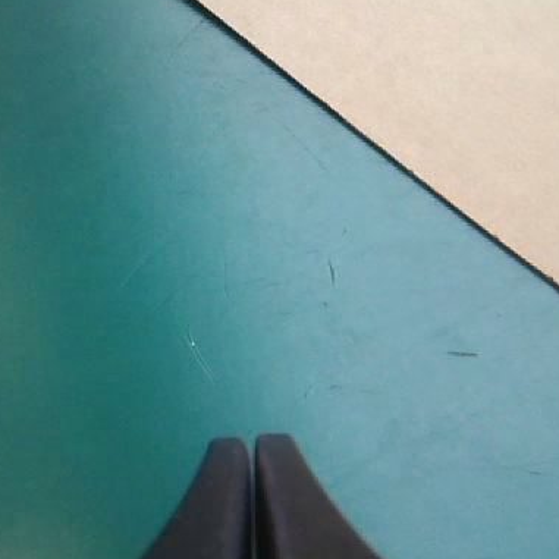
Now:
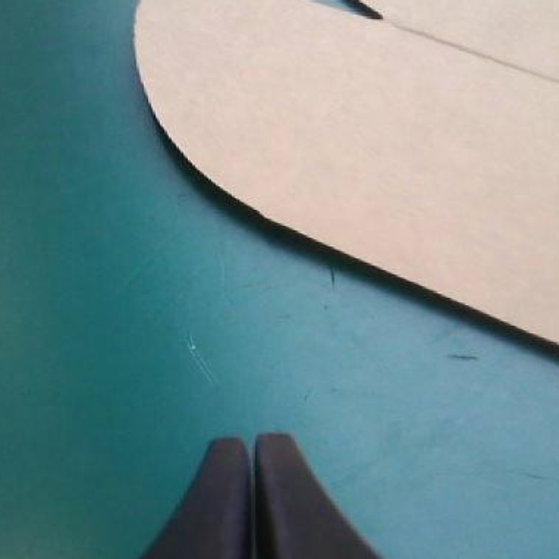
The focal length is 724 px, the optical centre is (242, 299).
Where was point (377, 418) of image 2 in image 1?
[377, 416]
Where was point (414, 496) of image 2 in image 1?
[414, 493]
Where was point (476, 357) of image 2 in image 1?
[476, 354]
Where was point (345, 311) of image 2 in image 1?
[345, 309]
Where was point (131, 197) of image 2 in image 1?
[131, 194]
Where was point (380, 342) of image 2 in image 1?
[380, 339]
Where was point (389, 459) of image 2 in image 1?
[389, 457]
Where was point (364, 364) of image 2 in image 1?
[364, 361]
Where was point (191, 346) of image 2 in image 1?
[191, 344]
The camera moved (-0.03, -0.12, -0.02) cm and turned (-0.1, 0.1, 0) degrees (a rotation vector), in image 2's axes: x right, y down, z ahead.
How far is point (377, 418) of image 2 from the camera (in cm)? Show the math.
In image 1: (377, 416)
Lens distortion: small
Without the rotation = (377, 416) rotated by (0.1, -0.1, 0) degrees = (376, 415)
Shift in y = 415 - 418 = -3 px, too small to triangulate
Estimated depth: about 23.6 cm
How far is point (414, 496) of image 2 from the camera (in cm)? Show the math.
In image 1: (414, 493)
Lens distortion: small
Without the rotation = (414, 493) rotated by (0.1, -0.1, 0) degrees = (413, 492)
Shift in y = 492 - 496 = -4 px, too small to triangulate
Estimated depth: about 22.6 cm
